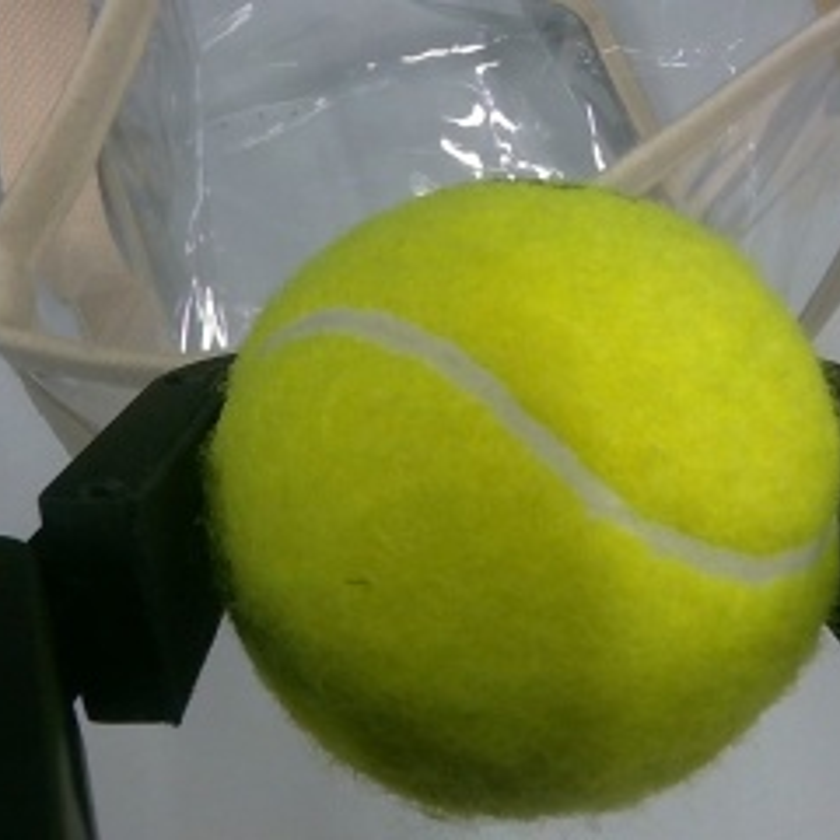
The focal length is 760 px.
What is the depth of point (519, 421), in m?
0.065
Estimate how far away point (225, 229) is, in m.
0.355
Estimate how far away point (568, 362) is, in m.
0.065
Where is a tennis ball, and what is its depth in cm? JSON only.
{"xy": [526, 456], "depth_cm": 6.4}
